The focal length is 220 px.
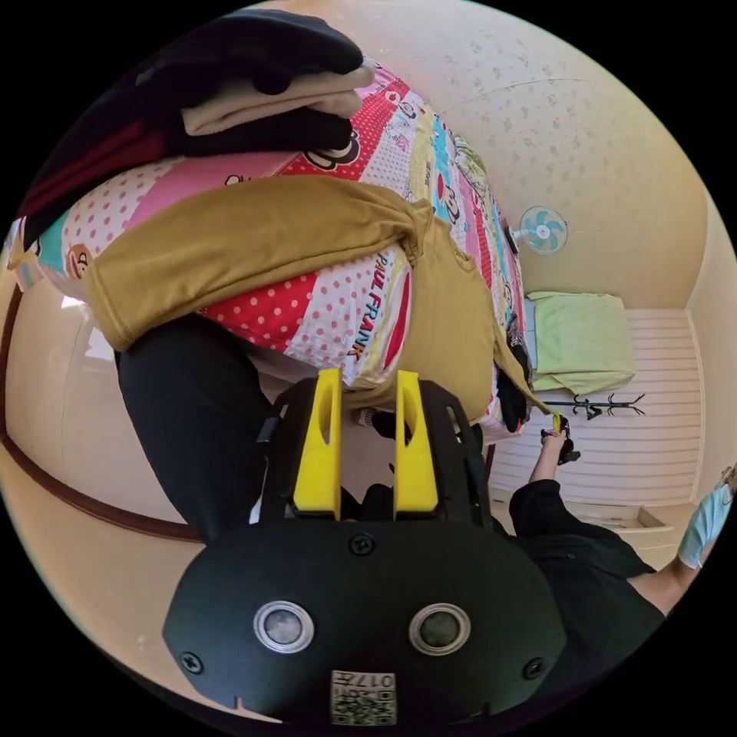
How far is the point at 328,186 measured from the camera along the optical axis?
0.262 meters

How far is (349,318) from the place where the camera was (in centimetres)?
31.5

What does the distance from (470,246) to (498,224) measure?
3.031 ft

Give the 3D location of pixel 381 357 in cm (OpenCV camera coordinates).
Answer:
(1.7, -3.3, 37.3)

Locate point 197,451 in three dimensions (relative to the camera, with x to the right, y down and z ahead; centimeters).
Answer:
(-17.6, 7.6, 17.0)

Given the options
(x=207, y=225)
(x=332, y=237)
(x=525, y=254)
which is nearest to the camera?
(x=207, y=225)

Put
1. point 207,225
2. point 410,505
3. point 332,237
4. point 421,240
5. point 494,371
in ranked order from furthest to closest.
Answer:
point 494,371
point 421,240
point 332,237
point 207,225
point 410,505

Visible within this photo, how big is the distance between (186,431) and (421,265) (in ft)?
1.580

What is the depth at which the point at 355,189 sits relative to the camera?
0.953 feet

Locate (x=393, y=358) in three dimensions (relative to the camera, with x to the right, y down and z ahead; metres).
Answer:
(0.039, -0.032, 0.390)

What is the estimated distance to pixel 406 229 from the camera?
0.345 metres

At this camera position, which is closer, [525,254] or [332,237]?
[332,237]

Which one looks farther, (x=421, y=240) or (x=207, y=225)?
(x=421, y=240)

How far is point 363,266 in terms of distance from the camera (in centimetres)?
32.2

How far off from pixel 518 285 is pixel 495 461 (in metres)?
2.390

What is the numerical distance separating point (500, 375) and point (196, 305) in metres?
0.980

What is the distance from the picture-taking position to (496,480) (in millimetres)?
2568

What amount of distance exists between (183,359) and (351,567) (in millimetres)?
249

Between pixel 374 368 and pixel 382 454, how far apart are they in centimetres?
110.8

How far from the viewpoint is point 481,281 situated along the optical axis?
665 mm

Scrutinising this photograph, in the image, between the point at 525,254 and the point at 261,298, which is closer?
the point at 261,298

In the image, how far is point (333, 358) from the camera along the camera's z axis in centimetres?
32.9

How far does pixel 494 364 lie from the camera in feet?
2.541
